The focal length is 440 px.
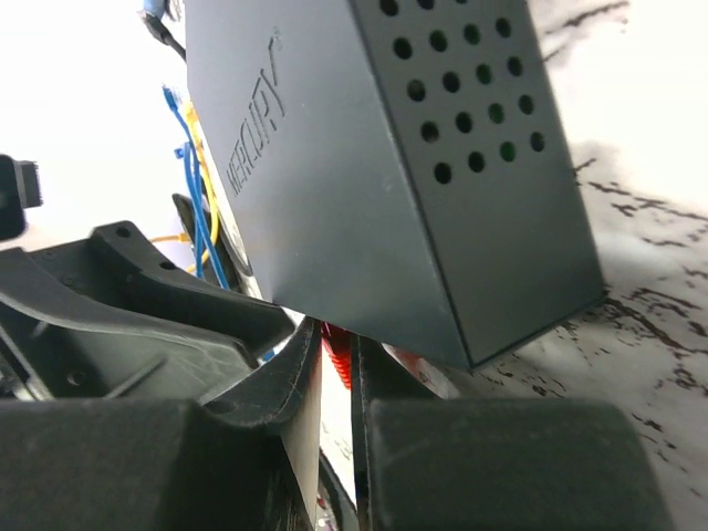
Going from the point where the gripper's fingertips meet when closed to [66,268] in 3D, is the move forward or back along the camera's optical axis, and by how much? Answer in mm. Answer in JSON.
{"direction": "forward", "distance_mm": 50}

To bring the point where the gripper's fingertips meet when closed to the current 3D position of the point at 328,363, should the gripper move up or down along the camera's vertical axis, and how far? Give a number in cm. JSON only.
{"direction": "down", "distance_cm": 3.5}

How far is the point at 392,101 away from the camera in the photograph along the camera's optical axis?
4.9 centimetres

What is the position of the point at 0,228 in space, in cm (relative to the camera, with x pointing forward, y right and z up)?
(20.3, -16.9, 1.9)

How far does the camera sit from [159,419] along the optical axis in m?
0.035

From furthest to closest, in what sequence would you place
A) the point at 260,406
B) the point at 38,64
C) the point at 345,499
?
the point at 38,64 > the point at 345,499 > the point at 260,406

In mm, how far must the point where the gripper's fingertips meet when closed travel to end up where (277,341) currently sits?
41

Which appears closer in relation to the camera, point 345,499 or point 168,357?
point 168,357

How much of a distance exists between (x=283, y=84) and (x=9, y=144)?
0.646 metres

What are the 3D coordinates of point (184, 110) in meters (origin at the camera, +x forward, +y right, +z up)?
(0.458, -0.183, 0.167)

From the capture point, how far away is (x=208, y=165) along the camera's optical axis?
0.430m

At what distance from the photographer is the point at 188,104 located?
41.4 cm

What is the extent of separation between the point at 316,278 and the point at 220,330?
10.4cm

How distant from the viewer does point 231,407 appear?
0.074 metres

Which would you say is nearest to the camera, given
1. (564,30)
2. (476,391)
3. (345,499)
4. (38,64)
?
(564,30)

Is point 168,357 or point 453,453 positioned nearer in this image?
point 453,453

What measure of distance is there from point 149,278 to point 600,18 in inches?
7.66

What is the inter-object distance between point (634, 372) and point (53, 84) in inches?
27.29

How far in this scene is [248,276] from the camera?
427mm

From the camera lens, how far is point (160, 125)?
610 mm

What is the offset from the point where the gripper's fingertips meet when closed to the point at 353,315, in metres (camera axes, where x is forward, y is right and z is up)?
(-0.064, 0.005, 0.010)

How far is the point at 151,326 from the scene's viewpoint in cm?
15.7

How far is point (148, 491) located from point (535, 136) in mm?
58

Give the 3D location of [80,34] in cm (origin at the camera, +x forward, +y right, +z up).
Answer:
(54.7, -35.3, 29.7)

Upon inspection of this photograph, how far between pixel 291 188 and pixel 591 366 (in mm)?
65

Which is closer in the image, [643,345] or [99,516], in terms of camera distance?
[99,516]

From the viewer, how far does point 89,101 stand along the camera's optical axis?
0.567 meters
